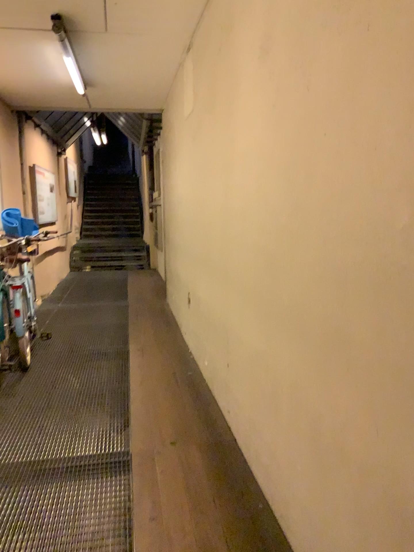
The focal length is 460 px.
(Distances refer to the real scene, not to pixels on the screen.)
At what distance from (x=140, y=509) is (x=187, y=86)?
325cm

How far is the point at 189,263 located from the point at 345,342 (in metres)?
2.66

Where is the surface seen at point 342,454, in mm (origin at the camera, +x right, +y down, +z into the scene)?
(390, 528, 1308)

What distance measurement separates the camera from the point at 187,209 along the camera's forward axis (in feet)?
13.0

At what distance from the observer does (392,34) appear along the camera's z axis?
1.02 metres

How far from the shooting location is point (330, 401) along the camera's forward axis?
1386 millimetres

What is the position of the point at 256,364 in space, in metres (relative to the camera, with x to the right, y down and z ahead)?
(0.23, 0.43, 2.09)

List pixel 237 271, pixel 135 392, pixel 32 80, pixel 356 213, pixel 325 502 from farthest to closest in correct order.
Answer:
pixel 32 80 > pixel 135 392 > pixel 237 271 > pixel 325 502 > pixel 356 213

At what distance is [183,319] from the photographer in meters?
4.52

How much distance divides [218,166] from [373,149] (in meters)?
1.77

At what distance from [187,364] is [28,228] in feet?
7.32

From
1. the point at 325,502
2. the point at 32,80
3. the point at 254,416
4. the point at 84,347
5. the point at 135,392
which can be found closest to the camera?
the point at 325,502

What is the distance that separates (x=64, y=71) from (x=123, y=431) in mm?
2855

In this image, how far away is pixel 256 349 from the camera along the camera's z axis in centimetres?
209

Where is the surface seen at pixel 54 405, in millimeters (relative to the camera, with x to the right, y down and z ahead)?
(-1066, 949, 3211)

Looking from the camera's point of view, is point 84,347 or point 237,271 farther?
point 84,347

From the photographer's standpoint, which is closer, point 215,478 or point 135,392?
point 215,478

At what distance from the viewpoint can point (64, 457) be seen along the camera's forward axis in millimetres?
2510

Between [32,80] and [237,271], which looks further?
[32,80]

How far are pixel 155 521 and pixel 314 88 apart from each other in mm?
1818

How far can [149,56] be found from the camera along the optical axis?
371cm

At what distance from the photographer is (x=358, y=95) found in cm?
117

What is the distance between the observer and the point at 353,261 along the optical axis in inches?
48.5
